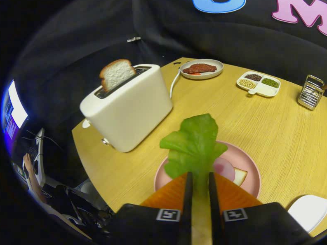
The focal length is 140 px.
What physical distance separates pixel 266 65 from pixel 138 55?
0.892 metres

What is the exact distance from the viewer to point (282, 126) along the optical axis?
0.812 feet

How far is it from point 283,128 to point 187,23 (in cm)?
76.9

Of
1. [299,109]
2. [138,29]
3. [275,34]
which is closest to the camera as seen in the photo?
[299,109]

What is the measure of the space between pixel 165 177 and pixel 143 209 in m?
0.185

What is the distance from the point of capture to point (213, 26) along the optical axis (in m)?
0.478

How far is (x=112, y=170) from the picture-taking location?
32.3 centimetres

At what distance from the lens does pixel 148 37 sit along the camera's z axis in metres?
0.826

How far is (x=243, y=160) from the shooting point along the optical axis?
0.221 m

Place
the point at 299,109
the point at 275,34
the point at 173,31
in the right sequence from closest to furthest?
the point at 299,109, the point at 275,34, the point at 173,31

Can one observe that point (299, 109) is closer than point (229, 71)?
Yes

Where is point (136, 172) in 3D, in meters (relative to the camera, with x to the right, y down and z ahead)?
(-0.070, 0.132, 0.298)

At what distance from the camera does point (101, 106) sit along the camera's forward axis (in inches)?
9.66

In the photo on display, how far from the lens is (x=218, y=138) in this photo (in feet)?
0.959

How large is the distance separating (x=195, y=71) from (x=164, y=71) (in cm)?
18.5

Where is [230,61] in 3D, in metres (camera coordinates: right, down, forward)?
(0.322, -0.370, 0.575)

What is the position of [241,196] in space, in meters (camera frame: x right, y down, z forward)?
(0.057, 0.070, 0.080)

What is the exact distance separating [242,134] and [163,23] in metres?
0.909

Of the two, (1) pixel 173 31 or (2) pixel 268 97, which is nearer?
(2) pixel 268 97

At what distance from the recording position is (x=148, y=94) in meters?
0.309

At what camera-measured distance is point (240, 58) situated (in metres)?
0.511

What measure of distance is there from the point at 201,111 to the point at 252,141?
0.170 meters

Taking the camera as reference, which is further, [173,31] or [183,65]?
[173,31]
